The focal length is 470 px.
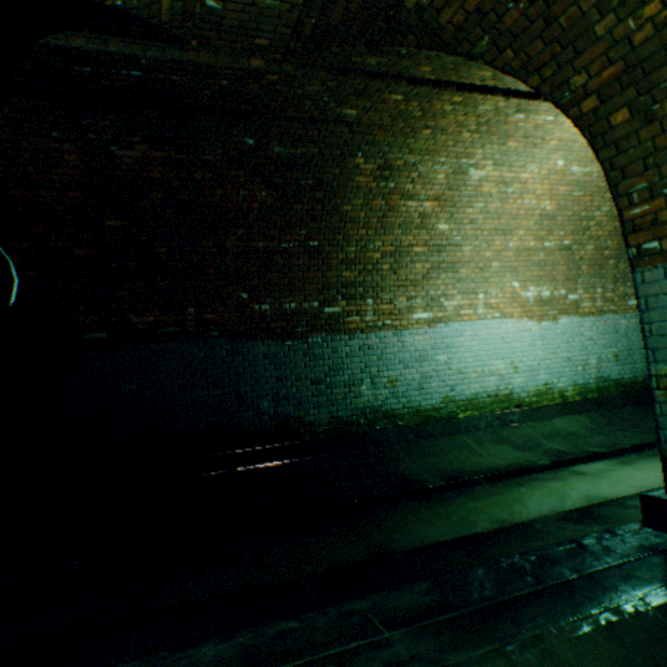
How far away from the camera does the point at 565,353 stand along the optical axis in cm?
914

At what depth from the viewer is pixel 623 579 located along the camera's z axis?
2672mm

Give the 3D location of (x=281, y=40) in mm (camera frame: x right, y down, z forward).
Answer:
(-492, -2699, 4415)

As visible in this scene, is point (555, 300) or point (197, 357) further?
point (555, 300)

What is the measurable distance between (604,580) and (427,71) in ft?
15.9

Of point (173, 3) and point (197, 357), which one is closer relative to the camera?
point (173, 3)

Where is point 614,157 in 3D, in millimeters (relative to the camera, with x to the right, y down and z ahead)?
(1989, -1245, 3442)

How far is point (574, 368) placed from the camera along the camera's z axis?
9.19m

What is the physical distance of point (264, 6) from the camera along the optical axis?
13.1 ft

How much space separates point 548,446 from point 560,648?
6.10m

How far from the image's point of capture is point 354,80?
4.97 metres

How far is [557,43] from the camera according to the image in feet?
11.2

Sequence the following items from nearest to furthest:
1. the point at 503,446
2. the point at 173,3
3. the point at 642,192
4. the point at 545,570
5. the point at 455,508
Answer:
the point at 545,570
the point at 642,192
the point at 173,3
the point at 455,508
the point at 503,446

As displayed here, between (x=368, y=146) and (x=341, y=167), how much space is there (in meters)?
0.45

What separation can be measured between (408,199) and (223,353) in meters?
3.66

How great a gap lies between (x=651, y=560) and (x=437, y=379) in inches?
207

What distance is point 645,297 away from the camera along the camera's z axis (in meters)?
3.38

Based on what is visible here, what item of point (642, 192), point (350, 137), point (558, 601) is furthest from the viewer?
point (350, 137)

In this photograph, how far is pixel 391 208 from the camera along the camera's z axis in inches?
291

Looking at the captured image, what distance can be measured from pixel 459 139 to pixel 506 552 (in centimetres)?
535

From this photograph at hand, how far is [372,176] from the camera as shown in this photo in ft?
22.6

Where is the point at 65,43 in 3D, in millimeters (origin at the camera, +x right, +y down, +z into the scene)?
(-2277, -2453, 3996)
